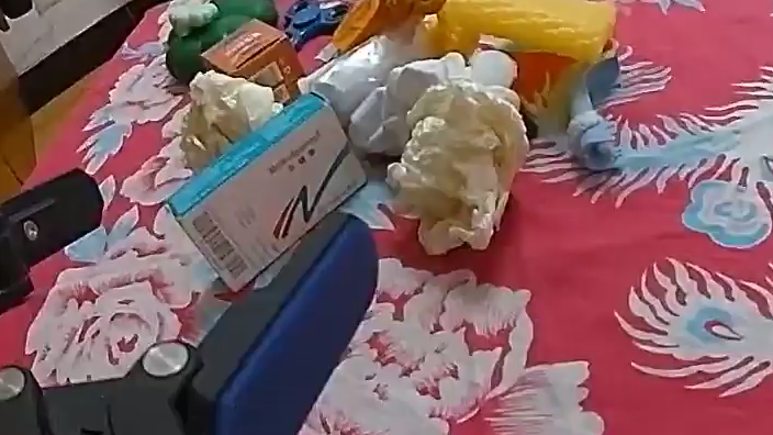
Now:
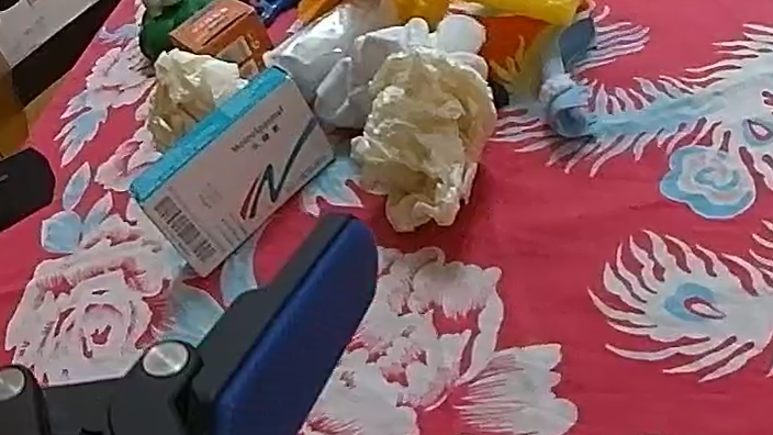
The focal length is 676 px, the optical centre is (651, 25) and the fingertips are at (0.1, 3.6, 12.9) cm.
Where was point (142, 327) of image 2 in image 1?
[171, 337]
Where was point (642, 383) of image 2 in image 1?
[665, 399]
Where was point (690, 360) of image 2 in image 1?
[710, 378]
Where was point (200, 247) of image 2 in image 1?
[233, 263]
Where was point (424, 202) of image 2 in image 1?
[459, 227]
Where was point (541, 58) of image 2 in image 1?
[569, 94]
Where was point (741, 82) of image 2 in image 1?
[759, 122]
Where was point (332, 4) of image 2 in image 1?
[367, 36]
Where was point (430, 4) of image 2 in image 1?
[462, 39]
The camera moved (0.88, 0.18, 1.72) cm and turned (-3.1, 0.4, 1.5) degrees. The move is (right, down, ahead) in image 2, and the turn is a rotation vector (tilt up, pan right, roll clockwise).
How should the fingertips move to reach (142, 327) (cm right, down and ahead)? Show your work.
Same point in image 1: (171, 337)
Lens distortion: too large to triangulate
Estimated depth ≈ 20.6 cm
Right of the camera ≈ -21.9 cm
Down from the camera ≈ 13.0 cm
From the fingertips = (right, down, depth) - fingertips = (-21.9, 13.0, 20.6) - (0.1, 3.6, 12.9) = (-22.0, 9.4, 7.7) cm
If I closed now, would that point be between the fingertips? no
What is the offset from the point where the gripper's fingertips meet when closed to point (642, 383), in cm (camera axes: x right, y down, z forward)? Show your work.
Same point in image 1: (665, 399)
Lens distortion: too large to triangulate
Estimated depth ≈ 18.1 cm
Right of the camera ≈ -0.3 cm
Down from the camera ≈ 10.7 cm
From the fingertips = (right, down, depth) - fingertips = (-0.3, 10.7, 18.1) - (0.1, 3.6, 12.9) = (-0.4, 7.1, 5.2) cm
If I closed now, would that point be between the fingertips? no
